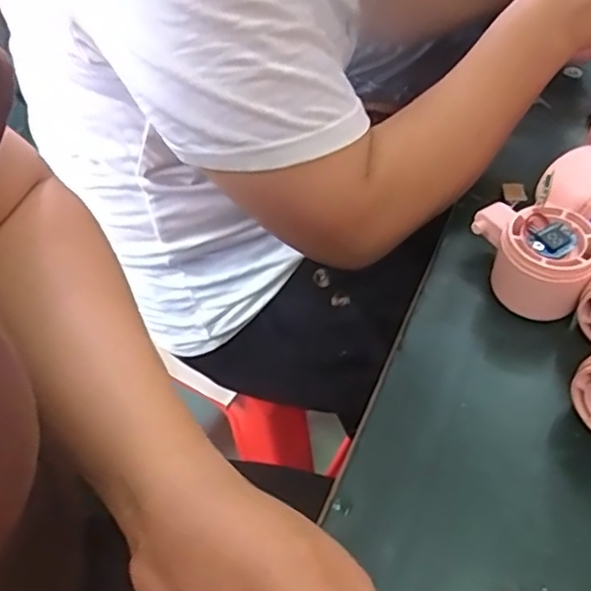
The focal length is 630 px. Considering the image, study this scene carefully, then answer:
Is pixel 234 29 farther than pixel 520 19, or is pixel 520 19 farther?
pixel 520 19

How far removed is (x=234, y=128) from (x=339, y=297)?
0.260m

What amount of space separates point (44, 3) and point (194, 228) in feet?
0.701

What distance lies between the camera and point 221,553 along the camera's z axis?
0.211m

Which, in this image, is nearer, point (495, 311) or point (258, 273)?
point (495, 311)

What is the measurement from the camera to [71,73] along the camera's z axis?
44.5 cm

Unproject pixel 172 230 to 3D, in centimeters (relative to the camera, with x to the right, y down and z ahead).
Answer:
(-10.7, -5.7, 55.9)

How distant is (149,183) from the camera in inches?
20.73

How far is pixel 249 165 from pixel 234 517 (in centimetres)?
23.4

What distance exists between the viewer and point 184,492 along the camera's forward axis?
0.233 metres

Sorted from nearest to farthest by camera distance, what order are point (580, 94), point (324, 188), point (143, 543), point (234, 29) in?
point (143, 543)
point (234, 29)
point (324, 188)
point (580, 94)

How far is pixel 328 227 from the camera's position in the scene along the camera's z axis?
1.350 ft

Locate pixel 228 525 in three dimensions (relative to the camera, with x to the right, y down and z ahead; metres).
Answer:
(-0.023, 0.079, 0.218)

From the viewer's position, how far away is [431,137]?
1.414ft

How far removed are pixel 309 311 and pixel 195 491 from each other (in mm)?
387

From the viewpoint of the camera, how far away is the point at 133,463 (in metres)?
0.254

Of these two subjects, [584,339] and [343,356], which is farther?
[343,356]

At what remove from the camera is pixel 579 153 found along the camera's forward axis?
16.23 inches

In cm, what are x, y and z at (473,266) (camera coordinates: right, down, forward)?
(12.2, -2.0, 42.2)

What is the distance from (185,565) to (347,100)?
28.5cm

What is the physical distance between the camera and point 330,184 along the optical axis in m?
0.396

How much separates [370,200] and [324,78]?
0.263 feet

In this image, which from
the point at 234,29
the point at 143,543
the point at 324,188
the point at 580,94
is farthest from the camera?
the point at 580,94
